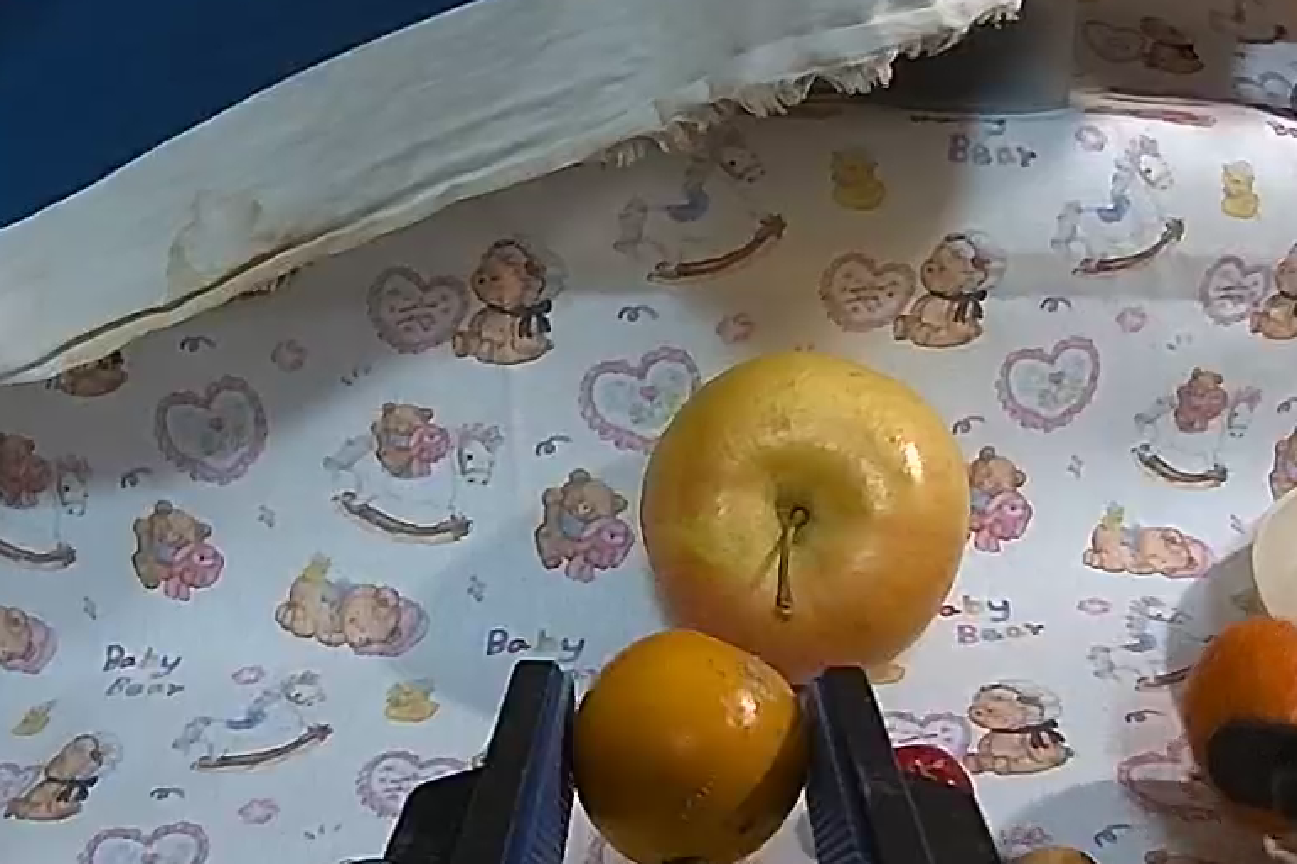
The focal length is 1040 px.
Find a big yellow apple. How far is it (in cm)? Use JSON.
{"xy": [809, 512], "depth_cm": 25.9}
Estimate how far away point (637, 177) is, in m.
0.288
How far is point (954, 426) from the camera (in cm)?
32.7
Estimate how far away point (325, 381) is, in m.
0.294
